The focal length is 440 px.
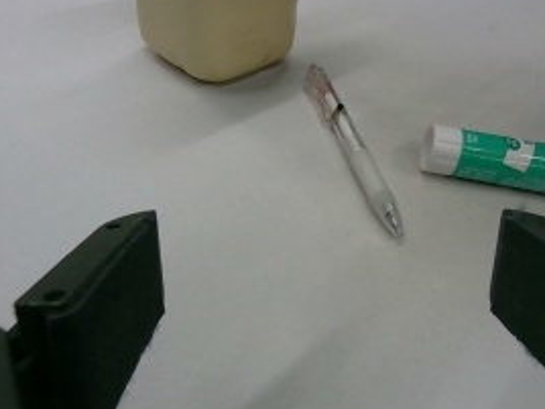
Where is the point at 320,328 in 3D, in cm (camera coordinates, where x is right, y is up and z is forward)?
(1.8, -4.6, 16.2)

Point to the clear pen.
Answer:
(354, 151)

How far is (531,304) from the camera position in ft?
0.274

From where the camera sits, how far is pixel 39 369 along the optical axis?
0.065 metres

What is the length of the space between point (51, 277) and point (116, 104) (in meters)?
0.201

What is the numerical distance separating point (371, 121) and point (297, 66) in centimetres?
7.4

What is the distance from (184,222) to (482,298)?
0.130 m

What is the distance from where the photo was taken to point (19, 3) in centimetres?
33.5

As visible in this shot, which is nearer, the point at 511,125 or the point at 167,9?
the point at 167,9

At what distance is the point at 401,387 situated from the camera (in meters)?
0.149

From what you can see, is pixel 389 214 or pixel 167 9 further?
pixel 167 9

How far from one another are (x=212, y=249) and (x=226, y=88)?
0.419 ft

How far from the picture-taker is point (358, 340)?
16.0 cm

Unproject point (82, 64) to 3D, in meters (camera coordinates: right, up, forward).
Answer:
(-0.119, 0.088, 0.280)

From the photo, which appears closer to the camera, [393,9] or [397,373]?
[397,373]

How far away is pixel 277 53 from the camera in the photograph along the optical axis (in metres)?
0.286

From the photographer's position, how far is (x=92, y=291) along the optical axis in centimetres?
6.9

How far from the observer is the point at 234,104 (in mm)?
262

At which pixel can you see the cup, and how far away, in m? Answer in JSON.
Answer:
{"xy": [218, 11], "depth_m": 0.233}
